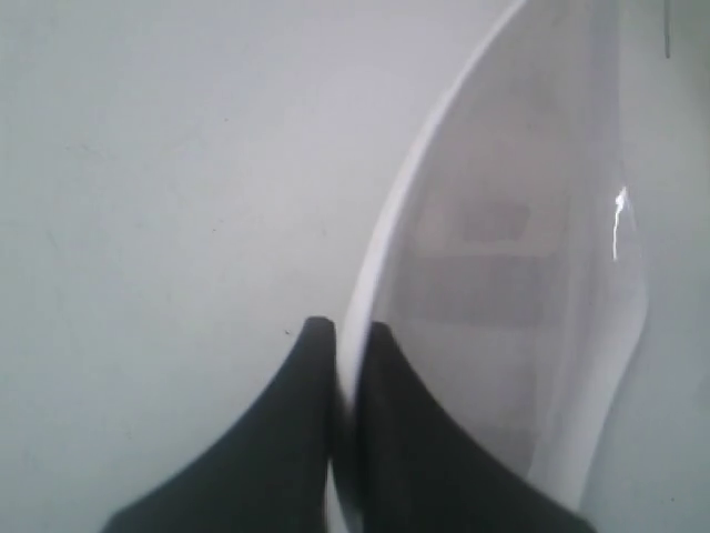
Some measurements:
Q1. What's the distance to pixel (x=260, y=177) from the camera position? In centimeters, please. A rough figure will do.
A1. Approx. 22 cm

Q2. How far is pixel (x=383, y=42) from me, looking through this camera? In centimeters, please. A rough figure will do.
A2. Approx. 24 cm

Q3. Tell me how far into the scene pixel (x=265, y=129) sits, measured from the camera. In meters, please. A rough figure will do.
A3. Approx. 0.22 m

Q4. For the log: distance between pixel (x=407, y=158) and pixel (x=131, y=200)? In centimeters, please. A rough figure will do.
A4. Approx. 12 cm

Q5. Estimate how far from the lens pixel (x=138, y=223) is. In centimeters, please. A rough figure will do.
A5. Approx. 20 cm

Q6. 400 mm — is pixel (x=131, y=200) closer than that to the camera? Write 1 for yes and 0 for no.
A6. 1

